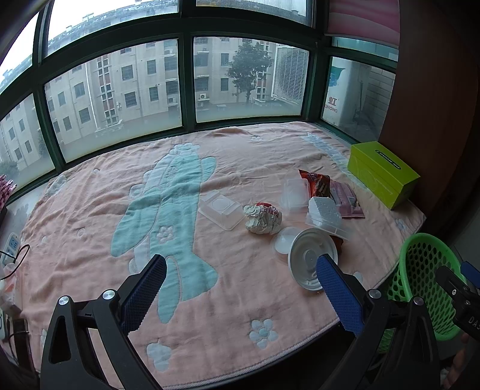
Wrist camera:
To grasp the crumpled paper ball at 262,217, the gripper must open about 62 mm.
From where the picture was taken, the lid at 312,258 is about 262 mm away.
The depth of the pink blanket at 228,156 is 533 mm.
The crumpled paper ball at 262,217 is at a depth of 304 mm.
